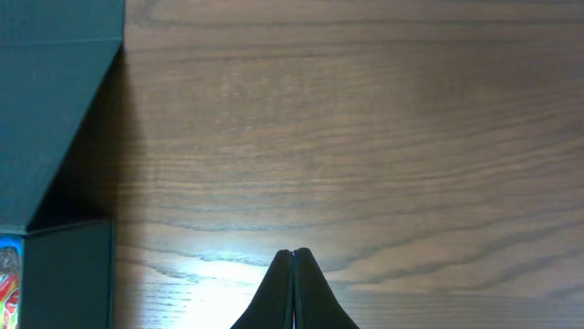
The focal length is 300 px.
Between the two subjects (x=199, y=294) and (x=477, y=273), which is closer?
(x=477, y=273)

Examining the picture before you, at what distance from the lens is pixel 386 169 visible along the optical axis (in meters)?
0.235

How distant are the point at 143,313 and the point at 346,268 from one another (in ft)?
0.615

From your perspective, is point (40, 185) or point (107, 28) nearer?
point (40, 185)

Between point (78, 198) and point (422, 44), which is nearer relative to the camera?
point (422, 44)

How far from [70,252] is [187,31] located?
20.7cm

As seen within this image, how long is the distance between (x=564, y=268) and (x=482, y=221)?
6.2 centimetres

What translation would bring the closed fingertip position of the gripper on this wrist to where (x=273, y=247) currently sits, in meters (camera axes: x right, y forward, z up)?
(-0.013, 0.153, -0.036)

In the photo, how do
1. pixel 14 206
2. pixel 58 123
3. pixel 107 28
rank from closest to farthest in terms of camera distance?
pixel 14 206
pixel 58 123
pixel 107 28

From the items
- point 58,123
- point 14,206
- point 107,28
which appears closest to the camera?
point 14,206

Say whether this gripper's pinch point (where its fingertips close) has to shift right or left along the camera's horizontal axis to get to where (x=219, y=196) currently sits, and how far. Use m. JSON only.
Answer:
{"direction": "left", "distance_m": 0.060}

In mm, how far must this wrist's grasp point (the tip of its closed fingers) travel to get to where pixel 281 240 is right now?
155

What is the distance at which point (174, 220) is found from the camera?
26.4cm

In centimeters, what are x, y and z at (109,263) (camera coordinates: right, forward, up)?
(-16.3, 26.6, -9.1)

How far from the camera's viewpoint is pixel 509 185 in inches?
8.64

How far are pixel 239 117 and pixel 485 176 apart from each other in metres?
0.201

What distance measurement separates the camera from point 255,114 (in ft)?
0.832

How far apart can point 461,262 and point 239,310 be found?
0.599 ft

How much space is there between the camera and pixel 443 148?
22.8 cm

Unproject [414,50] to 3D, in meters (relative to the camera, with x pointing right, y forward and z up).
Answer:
(0.099, 0.233, 0.089)

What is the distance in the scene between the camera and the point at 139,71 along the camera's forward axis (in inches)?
10.76

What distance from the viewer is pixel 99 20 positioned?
0.923 ft

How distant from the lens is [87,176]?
0.918 ft

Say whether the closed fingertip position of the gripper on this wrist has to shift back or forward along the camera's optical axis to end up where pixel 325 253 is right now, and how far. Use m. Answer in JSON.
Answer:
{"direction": "forward", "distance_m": 0.146}

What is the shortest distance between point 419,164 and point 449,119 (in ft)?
0.135

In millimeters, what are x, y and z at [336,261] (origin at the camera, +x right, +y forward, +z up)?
(38, 239, -80)

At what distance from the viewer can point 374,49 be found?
0.239 m
